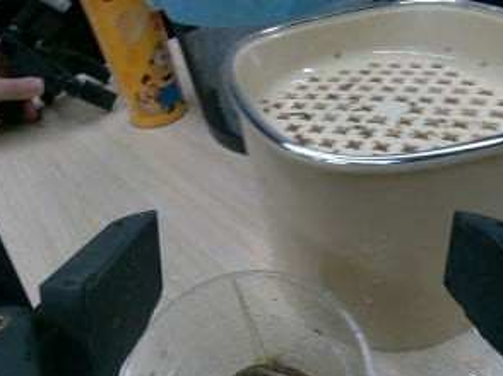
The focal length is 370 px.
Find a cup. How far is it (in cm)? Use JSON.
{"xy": [271, 303], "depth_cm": 13.6}
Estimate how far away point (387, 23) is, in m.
0.212
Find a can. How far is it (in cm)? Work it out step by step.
Location: (127, 24)
Endpoints: (110, 68), (167, 44)
Size in pixels = √((167 - 110)² + (68 - 44)²) = 62 px
Actual size ≈ 6.1 cm
Depth = focal length × actual size / size in pixels = 370 × 6.1 / 62 = 36.4 cm
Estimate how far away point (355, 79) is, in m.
0.203
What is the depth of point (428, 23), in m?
0.206
